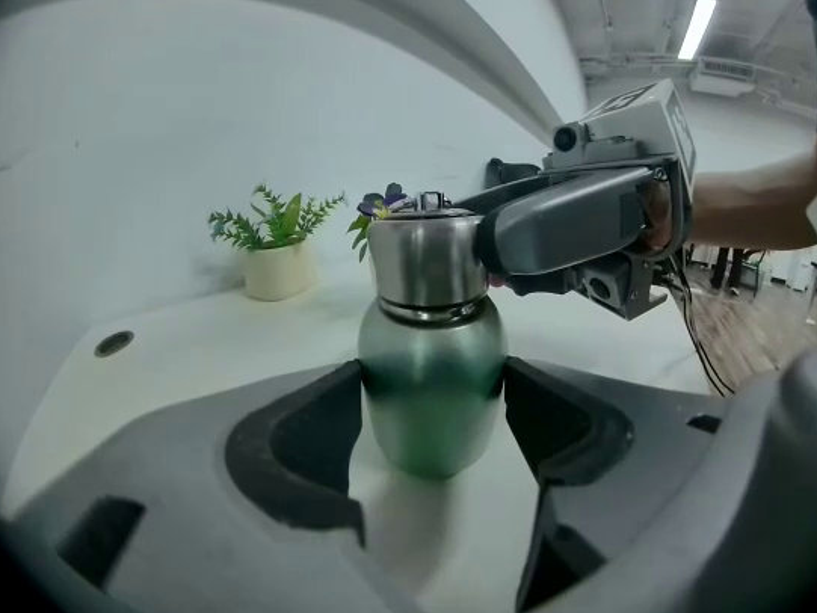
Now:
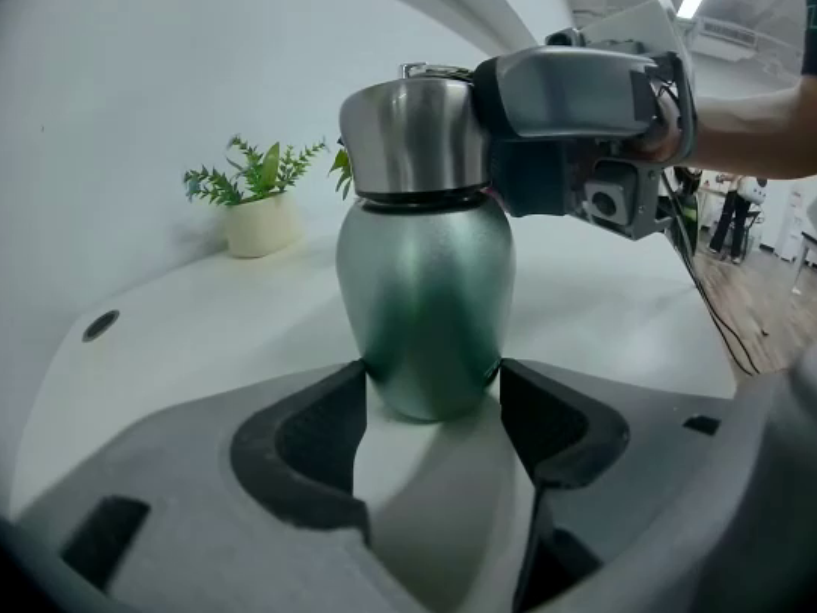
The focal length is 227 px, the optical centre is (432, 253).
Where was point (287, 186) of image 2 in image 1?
[306, 234]
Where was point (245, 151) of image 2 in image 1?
[269, 199]
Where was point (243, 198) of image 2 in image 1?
[264, 243]
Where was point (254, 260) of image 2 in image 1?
[271, 303]
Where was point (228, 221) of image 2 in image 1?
[248, 263]
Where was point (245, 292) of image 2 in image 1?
[262, 335]
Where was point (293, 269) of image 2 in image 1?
[308, 317]
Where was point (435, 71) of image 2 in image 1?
[446, 197]
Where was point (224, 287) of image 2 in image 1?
[241, 328]
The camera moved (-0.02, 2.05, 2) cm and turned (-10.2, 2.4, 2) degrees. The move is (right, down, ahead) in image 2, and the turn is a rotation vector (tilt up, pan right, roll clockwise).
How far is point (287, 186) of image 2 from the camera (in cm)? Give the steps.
Match in image 1: (306, 234)
Lens distortion: too large to triangulate
Estimated depth ≈ 33.0 cm
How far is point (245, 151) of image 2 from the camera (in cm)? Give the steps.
Match in image 1: (269, 199)
Lens distortion: too large to triangulate
Estimated depth ≈ 26.8 cm
